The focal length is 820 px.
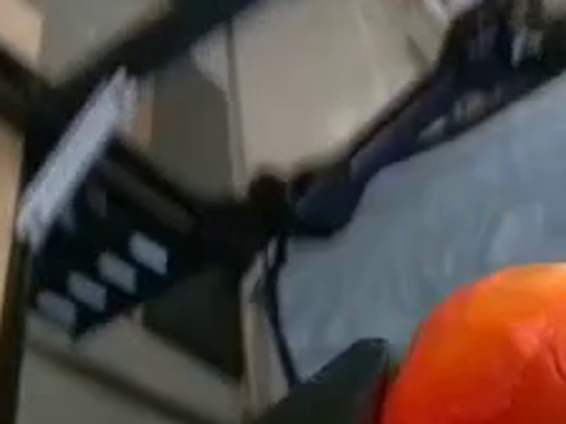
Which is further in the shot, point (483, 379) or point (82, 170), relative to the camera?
point (82, 170)

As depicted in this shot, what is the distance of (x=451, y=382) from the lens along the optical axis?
0.089 metres

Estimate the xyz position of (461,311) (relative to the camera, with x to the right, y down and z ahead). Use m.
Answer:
(0.021, 0.012, 0.094)

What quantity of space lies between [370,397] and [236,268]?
32.99 inches

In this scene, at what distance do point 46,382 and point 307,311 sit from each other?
3.340 feet

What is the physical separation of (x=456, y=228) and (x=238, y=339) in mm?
752

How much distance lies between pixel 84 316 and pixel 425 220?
5.606ft

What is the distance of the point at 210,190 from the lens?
3.026 ft

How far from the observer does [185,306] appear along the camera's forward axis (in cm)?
243.5

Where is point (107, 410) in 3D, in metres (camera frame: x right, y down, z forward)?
(-0.393, 0.458, 1.967)

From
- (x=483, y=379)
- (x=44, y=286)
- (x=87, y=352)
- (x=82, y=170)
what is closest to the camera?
(x=483, y=379)

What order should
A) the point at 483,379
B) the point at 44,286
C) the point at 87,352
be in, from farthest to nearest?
the point at 87,352
the point at 44,286
the point at 483,379

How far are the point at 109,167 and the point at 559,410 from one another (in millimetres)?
753

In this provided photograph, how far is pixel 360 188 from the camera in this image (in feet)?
2.750

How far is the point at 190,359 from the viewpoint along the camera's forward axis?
231.6cm

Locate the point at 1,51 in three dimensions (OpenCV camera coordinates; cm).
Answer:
(-23.7, -13.8, 76.4)

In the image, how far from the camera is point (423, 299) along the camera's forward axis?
241.2 centimetres

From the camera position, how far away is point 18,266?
2.209 feet

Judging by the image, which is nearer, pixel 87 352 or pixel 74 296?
pixel 74 296

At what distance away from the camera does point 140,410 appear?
2052 millimetres

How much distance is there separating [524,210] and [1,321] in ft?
6.321

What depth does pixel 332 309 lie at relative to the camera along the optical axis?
2625 millimetres
